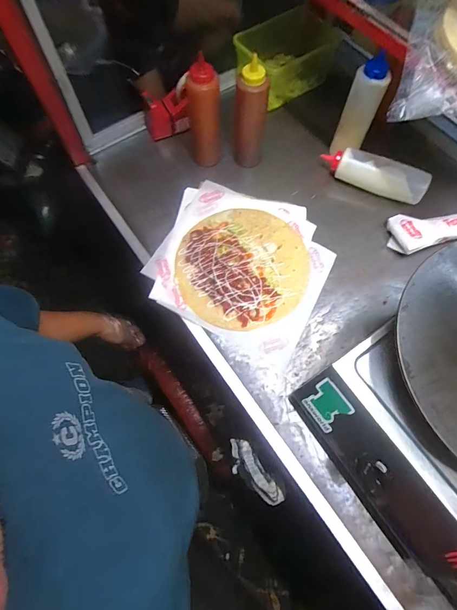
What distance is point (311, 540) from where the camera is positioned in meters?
1.330

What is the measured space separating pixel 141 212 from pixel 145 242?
90 mm

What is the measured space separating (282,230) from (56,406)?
51.0 cm

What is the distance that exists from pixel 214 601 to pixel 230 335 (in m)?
1.291

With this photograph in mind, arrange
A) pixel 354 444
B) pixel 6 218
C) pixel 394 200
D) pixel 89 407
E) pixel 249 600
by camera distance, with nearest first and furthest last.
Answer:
1. pixel 89 407
2. pixel 354 444
3. pixel 394 200
4. pixel 249 600
5. pixel 6 218

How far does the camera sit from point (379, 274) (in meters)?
0.625

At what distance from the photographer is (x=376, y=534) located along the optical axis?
18.54 inches

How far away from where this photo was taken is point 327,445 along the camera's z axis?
0.477 meters

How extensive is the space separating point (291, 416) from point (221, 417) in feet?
1.611

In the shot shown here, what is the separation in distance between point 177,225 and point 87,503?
20.24 inches

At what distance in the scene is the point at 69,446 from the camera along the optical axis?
10.81 inches

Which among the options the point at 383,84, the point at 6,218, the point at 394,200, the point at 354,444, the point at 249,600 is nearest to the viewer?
the point at 354,444

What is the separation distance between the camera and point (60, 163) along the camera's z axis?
1.239m

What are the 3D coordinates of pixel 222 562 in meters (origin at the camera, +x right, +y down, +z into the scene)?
(-0.025, 1.021, 1.304)

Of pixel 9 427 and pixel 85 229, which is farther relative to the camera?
pixel 85 229

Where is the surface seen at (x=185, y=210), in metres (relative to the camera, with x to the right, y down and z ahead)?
(-0.088, -0.196, 0.681)

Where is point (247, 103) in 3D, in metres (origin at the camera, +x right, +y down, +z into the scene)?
(0.037, -0.384, 0.626)

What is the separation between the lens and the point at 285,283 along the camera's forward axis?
60.8cm

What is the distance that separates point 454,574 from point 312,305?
39.6 cm

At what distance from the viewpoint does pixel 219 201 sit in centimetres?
68.0

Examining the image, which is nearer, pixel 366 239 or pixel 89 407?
pixel 89 407

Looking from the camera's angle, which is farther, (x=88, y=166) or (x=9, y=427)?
(x=88, y=166)

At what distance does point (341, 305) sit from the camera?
0.599 m
